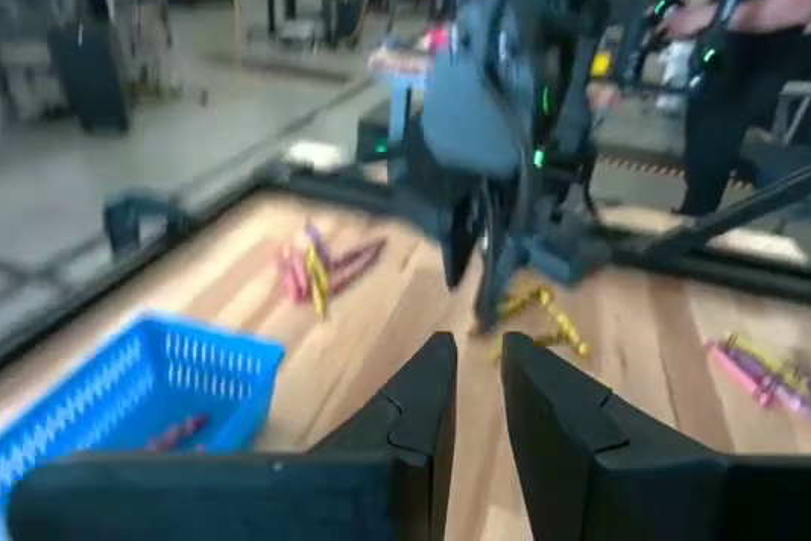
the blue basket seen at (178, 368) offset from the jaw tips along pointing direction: 21.4cm
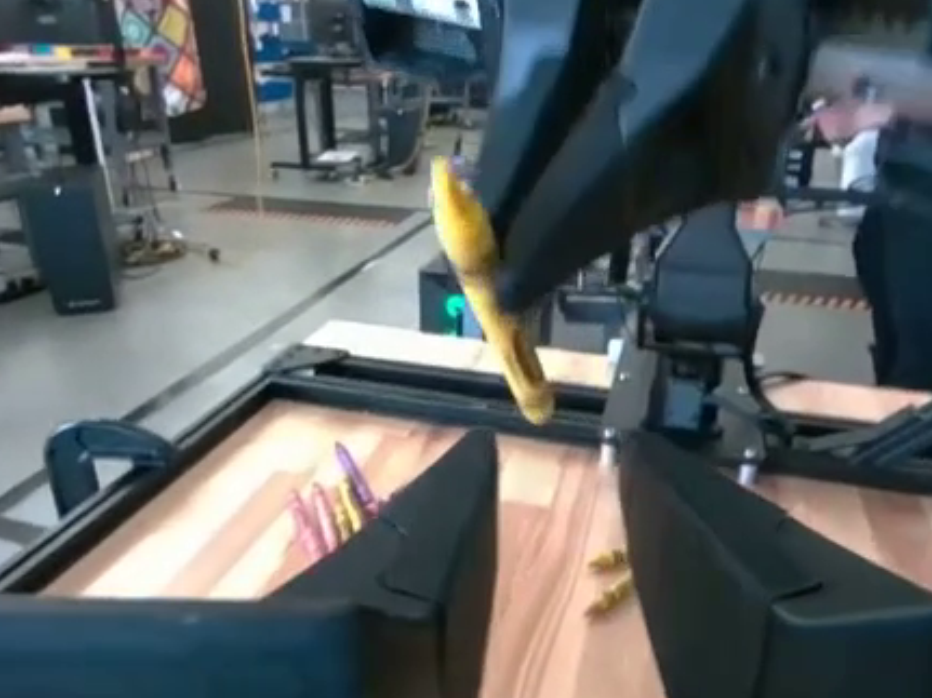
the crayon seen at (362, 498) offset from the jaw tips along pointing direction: 33.8cm
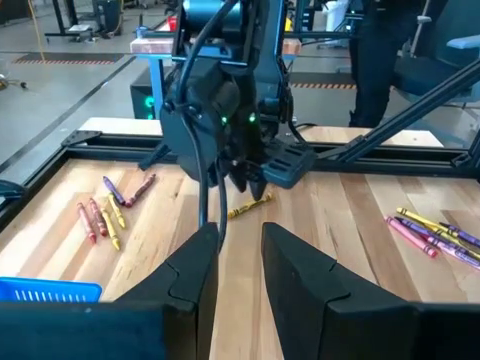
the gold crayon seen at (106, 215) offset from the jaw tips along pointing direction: 33.3cm
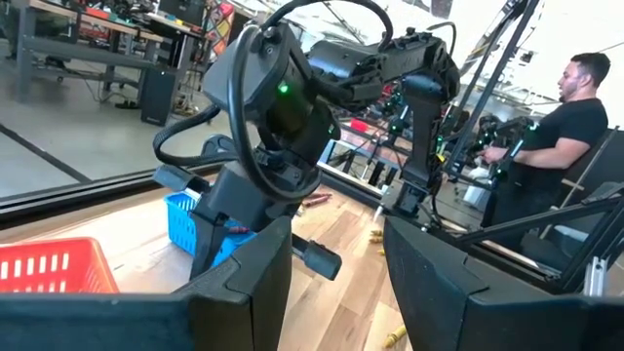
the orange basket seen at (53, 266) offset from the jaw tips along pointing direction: 11.0cm
